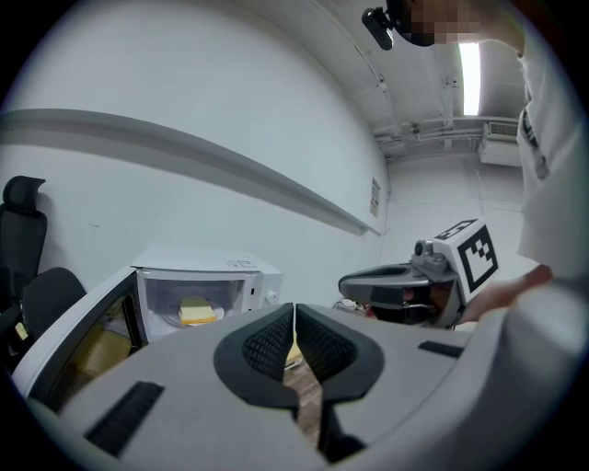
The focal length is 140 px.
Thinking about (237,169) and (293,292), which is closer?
(237,169)

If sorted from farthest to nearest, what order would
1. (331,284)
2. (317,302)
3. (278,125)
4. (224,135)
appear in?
(331,284) > (317,302) > (278,125) > (224,135)

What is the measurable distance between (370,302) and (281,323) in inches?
4.49

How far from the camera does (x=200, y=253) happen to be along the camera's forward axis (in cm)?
46.1

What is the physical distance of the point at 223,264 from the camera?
1.342 feet

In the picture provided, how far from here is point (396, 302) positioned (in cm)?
12.2

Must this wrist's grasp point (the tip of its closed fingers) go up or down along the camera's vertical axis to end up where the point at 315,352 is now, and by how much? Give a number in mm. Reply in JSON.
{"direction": "down", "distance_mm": 25}

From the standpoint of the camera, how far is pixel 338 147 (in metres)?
1.243

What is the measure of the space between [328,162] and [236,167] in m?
0.784

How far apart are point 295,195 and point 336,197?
0.400 metres

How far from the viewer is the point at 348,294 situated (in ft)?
0.521

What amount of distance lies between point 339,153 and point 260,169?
0.910 metres

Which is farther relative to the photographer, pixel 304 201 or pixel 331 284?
pixel 331 284

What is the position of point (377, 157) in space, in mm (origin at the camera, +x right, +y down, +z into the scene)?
(1508, -1402, 2098)

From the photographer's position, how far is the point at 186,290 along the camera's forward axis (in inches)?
19.81

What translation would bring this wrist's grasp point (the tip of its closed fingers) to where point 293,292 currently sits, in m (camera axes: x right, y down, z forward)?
(-0.017, 0.482, 1.122)

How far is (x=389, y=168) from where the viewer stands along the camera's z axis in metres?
2.583

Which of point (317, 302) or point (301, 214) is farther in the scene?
point (317, 302)

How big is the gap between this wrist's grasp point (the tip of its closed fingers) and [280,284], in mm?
381

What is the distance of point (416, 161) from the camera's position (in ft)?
7.027

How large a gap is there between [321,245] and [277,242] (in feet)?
1.838

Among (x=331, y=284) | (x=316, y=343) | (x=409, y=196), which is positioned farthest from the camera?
(x=409, y=196)

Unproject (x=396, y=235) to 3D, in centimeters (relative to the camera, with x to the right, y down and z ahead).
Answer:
(195.2, -0.6, 231.5)

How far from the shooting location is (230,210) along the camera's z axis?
31.43 inches

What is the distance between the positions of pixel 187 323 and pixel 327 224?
1.377m

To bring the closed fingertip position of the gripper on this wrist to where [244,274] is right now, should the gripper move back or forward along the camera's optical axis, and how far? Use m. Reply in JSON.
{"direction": "forward", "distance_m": 0.301}

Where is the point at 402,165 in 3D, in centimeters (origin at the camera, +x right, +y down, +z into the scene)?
(234.0, -151.8, 236.5)
